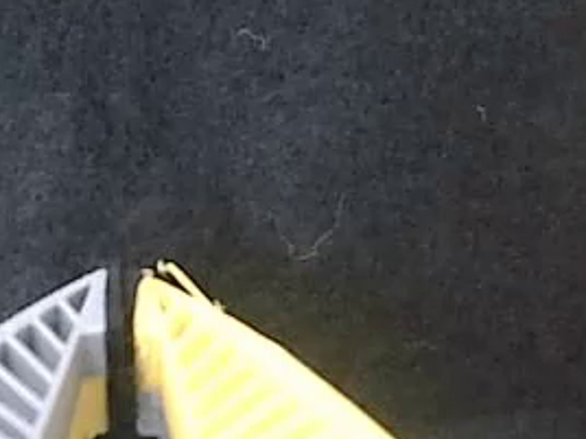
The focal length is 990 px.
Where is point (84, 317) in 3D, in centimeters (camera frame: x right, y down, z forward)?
(-2.4, 1.1, 11.4)

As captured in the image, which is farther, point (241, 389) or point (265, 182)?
point (265, 182)

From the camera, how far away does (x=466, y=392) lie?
0.456 ft

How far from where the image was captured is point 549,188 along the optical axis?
0.141 meters

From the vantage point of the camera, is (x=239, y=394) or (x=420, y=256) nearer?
(x=239, y=394)

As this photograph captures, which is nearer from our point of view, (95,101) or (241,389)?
(241,389)

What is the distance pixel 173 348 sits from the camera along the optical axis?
11.2 centimetres

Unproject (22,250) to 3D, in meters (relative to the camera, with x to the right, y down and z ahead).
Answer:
(-0.036, 0.004, 0.130)

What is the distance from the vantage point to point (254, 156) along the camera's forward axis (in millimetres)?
135

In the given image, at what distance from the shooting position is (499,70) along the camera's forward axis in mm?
140

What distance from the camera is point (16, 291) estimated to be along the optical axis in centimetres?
13.0

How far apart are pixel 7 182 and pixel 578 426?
0.082 metres

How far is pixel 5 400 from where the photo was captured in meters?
0.102

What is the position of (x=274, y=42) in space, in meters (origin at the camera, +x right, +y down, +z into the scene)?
(-0.002, -0.024, 0.136)

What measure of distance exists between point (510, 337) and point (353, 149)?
32 millimetres

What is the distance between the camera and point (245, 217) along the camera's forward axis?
0.135 m

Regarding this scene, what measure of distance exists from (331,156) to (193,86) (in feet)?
0.069

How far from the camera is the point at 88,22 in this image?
0.132 metres

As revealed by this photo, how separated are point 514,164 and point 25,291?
0.224ft

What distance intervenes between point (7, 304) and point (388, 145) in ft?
0.182
